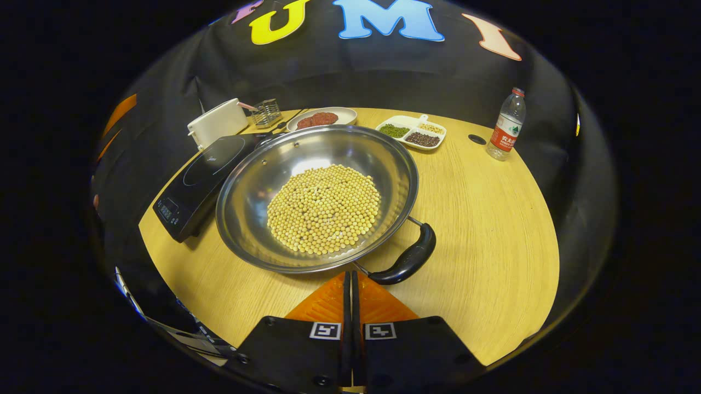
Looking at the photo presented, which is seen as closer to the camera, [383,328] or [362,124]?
[383,328]

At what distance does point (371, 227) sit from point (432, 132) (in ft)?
1.16

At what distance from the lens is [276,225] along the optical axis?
233 mm

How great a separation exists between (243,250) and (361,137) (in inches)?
9.92

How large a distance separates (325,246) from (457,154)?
35.6 centimetres

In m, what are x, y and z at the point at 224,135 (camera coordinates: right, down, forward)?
(-0.474, -0.280, 0.486)

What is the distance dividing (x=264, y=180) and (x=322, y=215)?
128mm

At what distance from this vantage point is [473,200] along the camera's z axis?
0.25m

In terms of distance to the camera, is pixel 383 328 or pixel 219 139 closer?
pixel 383 328

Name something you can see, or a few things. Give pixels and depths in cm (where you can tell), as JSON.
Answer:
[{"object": "water bottle", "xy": [506, 125]}, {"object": "induction cooktop", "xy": [202, 175], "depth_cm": 28.7}, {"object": "pot", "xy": [306, 158], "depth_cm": 30.3}, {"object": "white toaster", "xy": [217, 122], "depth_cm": 43.0}, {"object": "divided dish", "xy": [412, 131], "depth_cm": 38.5}, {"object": "round wooden table", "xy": [482, 219], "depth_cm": 21.9}]

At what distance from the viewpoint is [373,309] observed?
0.284ft

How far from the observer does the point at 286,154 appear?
29.1cm

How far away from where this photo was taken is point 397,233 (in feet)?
0.73

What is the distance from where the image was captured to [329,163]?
30.3 centimetres

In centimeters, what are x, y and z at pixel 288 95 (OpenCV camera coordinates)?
(-27.5, -52.6, 60.3)

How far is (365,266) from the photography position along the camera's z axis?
0.645 ft

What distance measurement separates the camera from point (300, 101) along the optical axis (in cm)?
62.1

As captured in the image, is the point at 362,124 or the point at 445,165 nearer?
the point at 445,165
